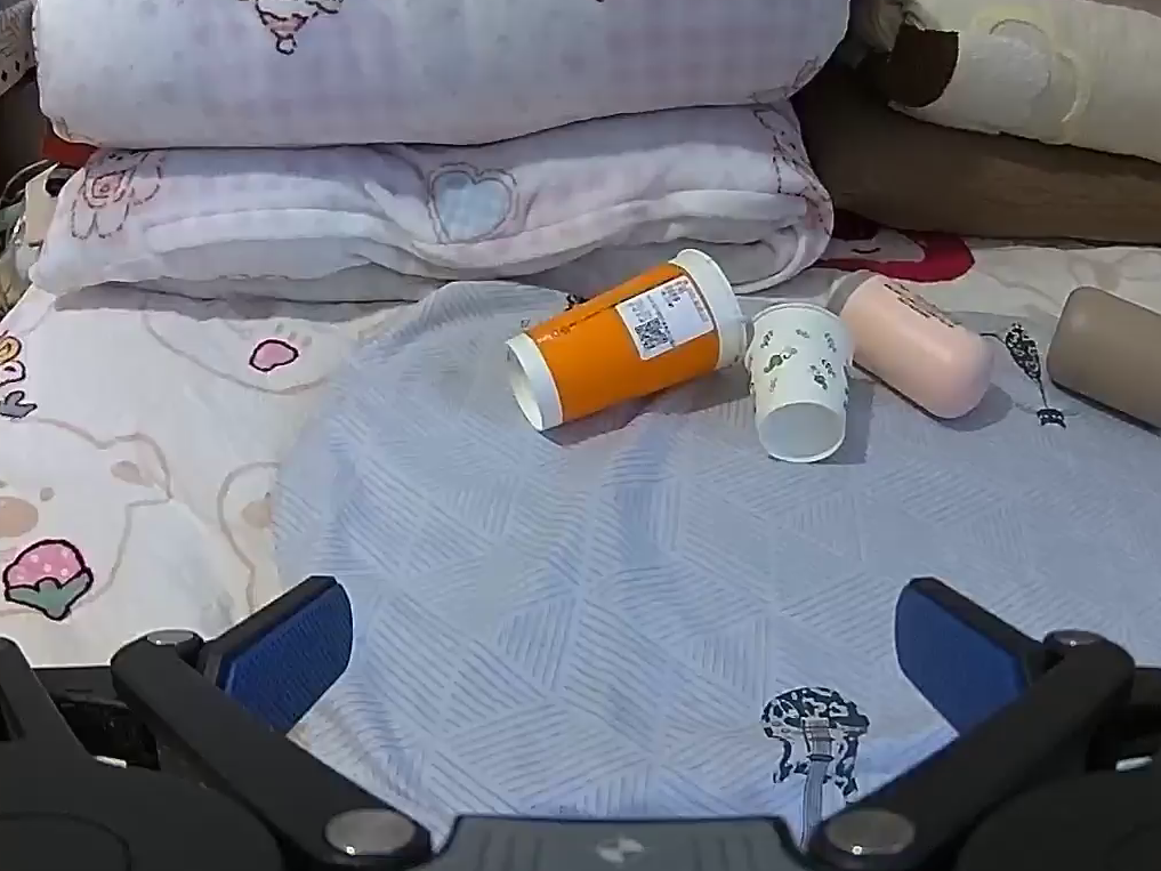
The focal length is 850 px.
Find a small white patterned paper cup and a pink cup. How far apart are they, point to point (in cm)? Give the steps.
Small white patterned paper cup: at (799, 381), depth: about 48.6 cm
Pink cup: at (919, 351), depth: about 52.6 cm
Offset across the image: about 9.2 cm
Depth offset = 52.6 - 48.6 = 4.0 cm
Total distance = sqrt(offset across the image^2 + depth offset^2) = sqrt(9.2^2 + 4.0^2) = 10.0 cm
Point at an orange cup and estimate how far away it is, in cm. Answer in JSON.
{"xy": [622, 347], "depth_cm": 50.4}
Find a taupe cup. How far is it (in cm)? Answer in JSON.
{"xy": [1125, 359], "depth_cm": 50.9}
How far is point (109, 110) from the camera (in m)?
0.525
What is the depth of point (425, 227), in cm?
62.1
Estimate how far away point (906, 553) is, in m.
0.448
